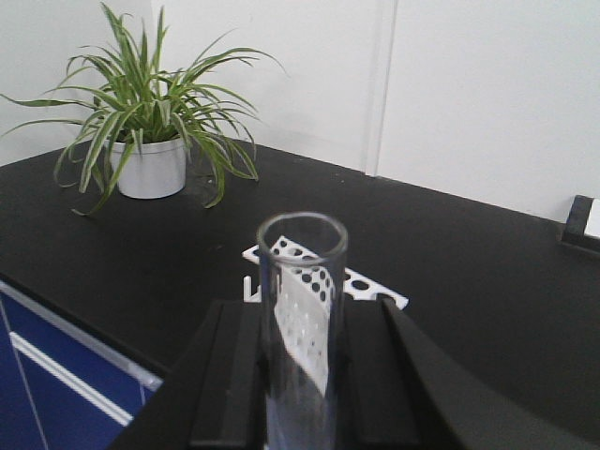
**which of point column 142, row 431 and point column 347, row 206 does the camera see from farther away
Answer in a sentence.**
For point column 142, row 431 versus point column 347, row 206, the deeper object is point column 347, row 206.

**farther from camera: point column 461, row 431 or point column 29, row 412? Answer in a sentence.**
Measured from the camera, the farther of point column 461, row 431 and point column 29, row 412 is point column 29, row 412.

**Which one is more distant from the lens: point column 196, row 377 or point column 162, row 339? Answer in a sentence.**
Of point column 196, row 377 and point column 162, row 339, the one farther from the camera is point column 162, row 339.

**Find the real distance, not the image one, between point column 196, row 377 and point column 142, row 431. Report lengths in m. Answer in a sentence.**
The 3D distance between point column 196, row 377 and point column 142, row 431 comes to 0.015m.

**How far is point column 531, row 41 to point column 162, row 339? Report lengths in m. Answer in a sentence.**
The distance from point column 531, row 41 to point column 162, row 339 is 0.821m.

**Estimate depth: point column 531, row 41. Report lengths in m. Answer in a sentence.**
The camera sees point column 531, row 41 at a depth of 0.868m.

